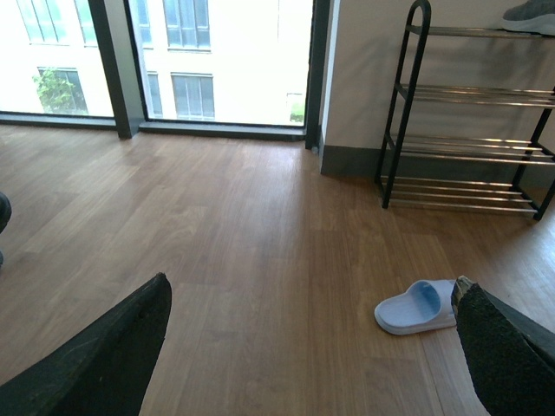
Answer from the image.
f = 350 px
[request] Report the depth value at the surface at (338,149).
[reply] The depth at the surface at (338,149) is 125 centimeters.
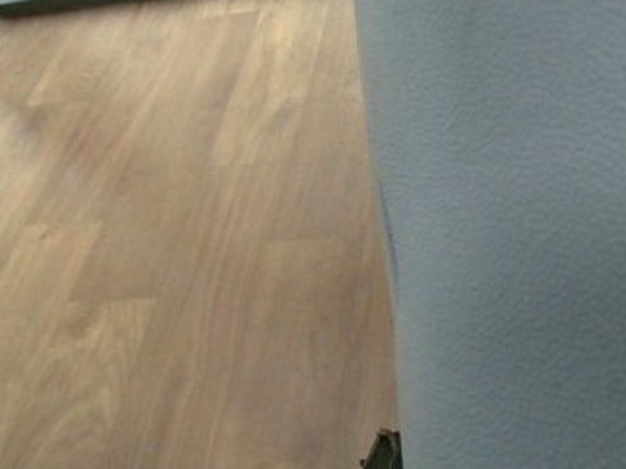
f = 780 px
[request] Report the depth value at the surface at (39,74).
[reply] The depth at the surface at (39,74) is 124 centimeters.
